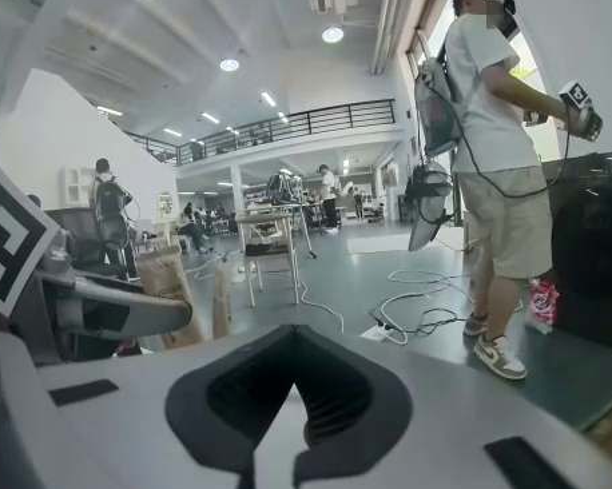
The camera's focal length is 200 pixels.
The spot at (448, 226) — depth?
3.53 m
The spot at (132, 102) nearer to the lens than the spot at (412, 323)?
no
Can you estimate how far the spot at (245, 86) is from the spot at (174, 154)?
3.42 m
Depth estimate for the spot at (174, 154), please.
5.91 m
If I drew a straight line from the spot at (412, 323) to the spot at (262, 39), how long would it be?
6.91 m
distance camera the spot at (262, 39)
3.86 m
